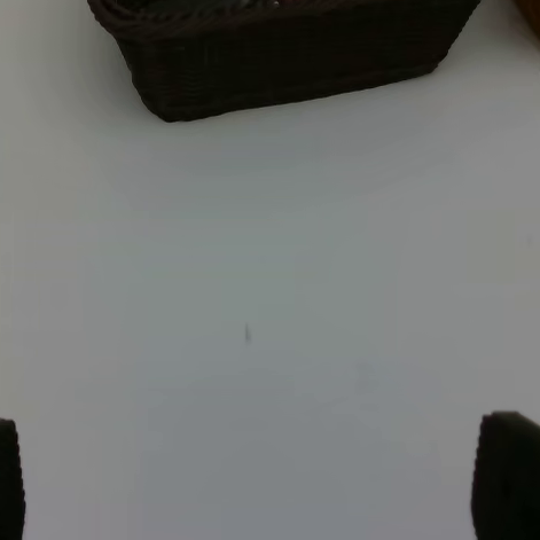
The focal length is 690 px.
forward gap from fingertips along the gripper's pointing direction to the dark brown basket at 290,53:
39.3 centimetres
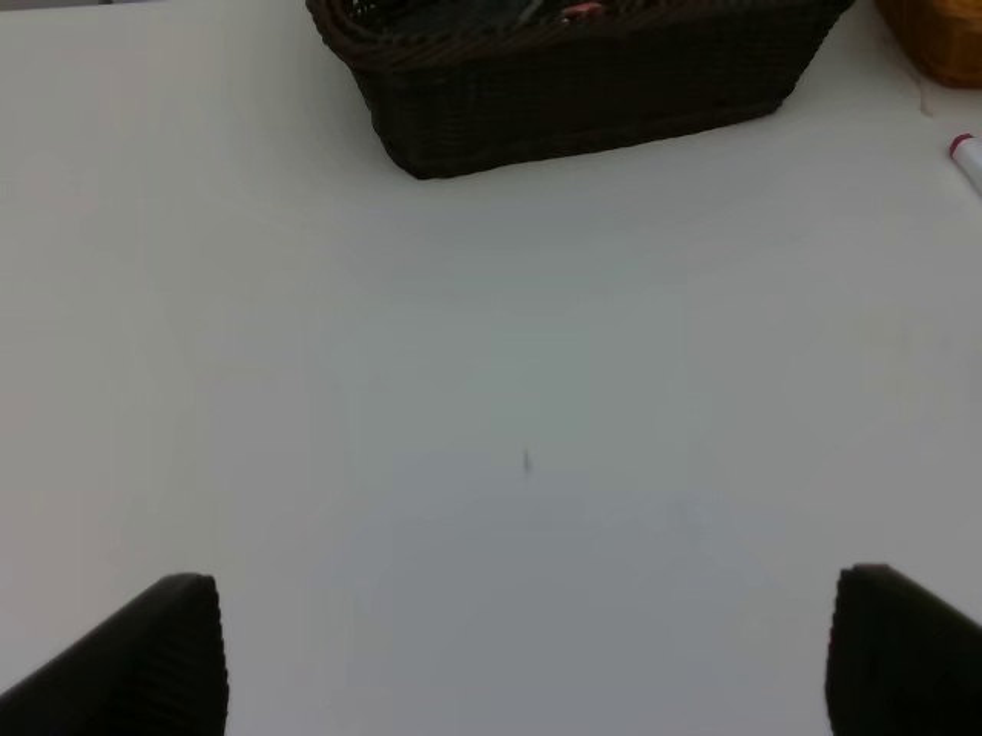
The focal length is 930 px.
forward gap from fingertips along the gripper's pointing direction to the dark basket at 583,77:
38.8 centimetres
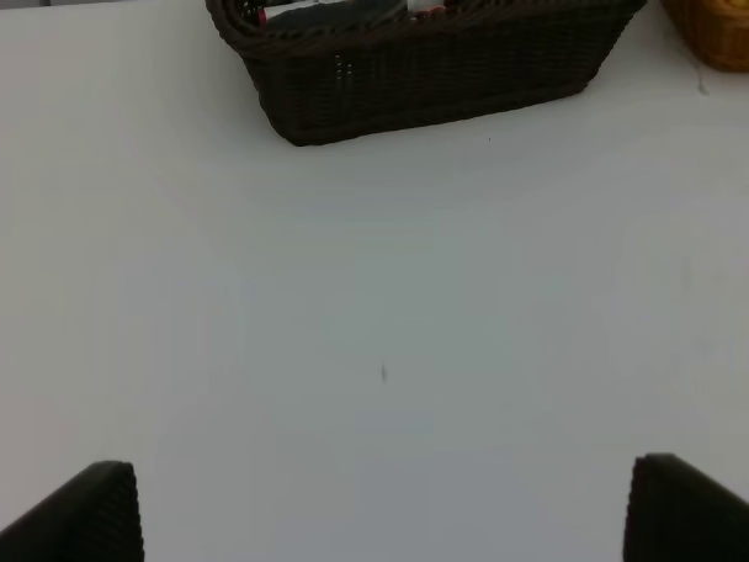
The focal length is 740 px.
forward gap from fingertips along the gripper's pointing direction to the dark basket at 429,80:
39.9 centimetres
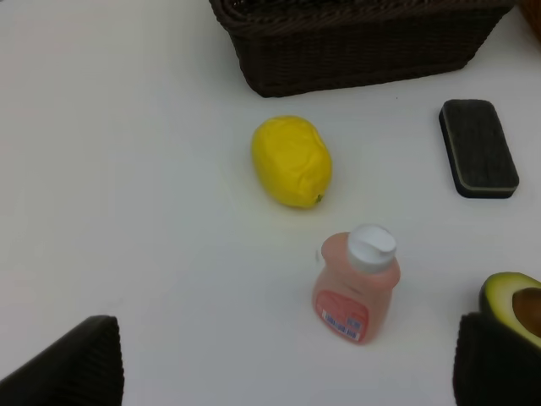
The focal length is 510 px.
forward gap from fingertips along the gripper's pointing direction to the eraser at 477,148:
34.1 centimetres
